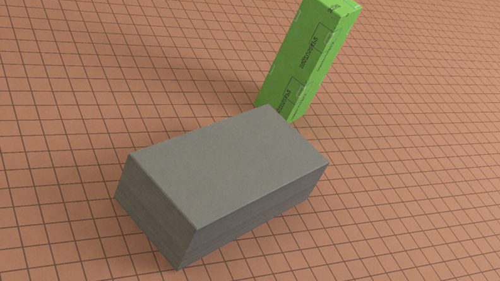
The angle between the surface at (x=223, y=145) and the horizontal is 0°.
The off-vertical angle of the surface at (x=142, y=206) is 0°.
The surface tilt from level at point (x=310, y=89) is 90°.
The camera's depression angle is 38°.
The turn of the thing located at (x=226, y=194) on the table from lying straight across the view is 44°.
